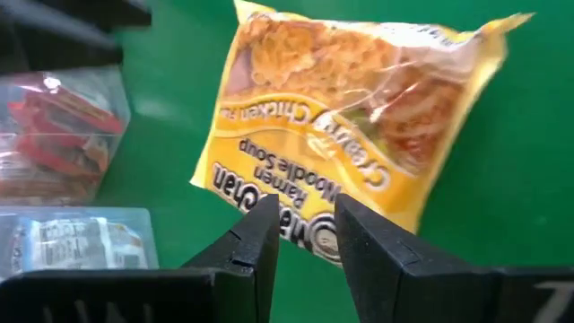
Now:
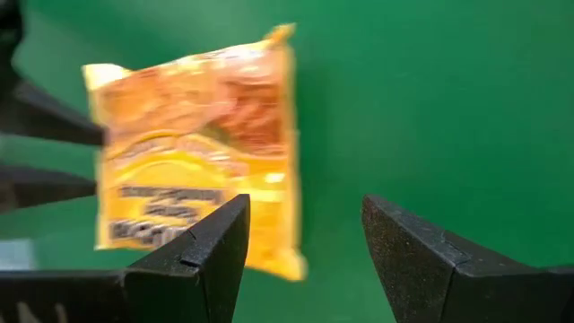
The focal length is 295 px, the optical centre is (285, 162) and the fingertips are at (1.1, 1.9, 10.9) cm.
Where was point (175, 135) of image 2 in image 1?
[317, 107]
